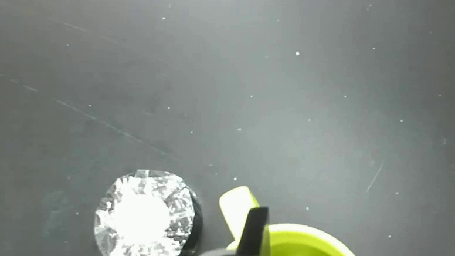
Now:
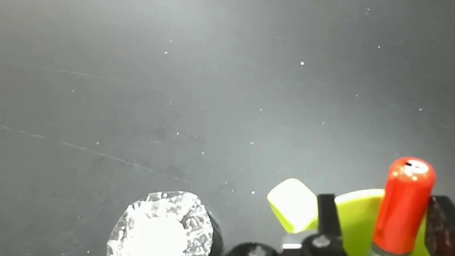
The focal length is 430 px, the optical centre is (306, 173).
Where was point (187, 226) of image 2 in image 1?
[171, 207]
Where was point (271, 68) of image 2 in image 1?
[266, 54]
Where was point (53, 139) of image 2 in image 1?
[46, 94]
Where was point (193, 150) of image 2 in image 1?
[183, 127]
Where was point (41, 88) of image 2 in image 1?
[36, 37]
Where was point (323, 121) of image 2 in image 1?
[310, 117]
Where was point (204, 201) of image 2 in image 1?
[189, 183]
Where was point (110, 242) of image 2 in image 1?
[98, 212]
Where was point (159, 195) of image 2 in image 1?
[147, 173]
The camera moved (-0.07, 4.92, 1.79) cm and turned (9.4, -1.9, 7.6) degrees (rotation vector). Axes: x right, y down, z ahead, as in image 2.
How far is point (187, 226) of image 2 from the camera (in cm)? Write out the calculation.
Same point in image 1: (171, 207)
Lens distortion: small
With the camera's turn undone = (171, 207) rotated by (-9.4, 1.9, -7.6) degrees = (193, 296)
Shift in y = 296 − 226 = 70 px
Pixels from centre = 296 − 173 = 123 px
Depth = (focal length × move down − pixels from centre × move ahead) / shift = (430 × 4.92 − 123 × 1.79) / 70 = (2115.6 − 220.17) / 70 = 1895.43 / 70 = 27.1 cm
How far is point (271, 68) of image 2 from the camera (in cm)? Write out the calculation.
Same point in image 1: (266, 54)
Lens distortion: small
With the camera's turn undone = (266, 54) rotated by (-9.4, 1.9, -7.6) degrees = (271, 132)
Shift in y = 132 − 68 = 64 px
Pixels from centre = 132 − 173 = -41 px
Depth = (focal length × move down − pixels from centre × move ahead) / shift = (430 × 4.92 − (-41) × 1.79) / 64 = (2115.6 − (-73.39)) / 64 = 2188.99 / 64 = 34.2 cm
